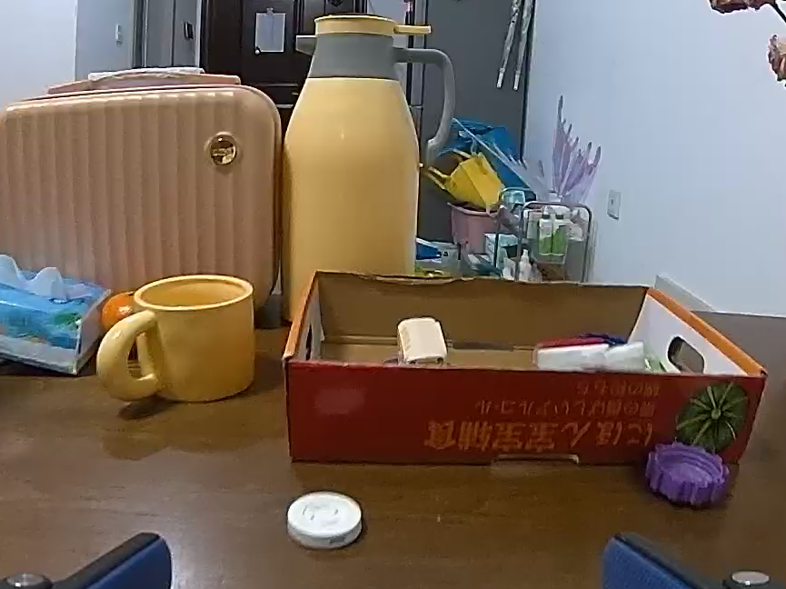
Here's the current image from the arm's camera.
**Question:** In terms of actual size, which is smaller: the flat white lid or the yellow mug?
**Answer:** flat white lid

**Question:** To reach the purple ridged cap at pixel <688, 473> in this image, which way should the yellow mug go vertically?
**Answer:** down

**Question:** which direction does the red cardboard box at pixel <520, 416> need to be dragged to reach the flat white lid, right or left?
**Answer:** left

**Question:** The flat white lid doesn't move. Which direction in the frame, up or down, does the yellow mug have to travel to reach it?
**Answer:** down

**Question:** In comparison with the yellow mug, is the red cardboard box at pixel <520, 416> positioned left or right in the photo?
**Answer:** right

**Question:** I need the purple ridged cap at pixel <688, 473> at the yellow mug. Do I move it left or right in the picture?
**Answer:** left

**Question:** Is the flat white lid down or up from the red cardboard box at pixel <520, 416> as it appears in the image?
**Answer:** down

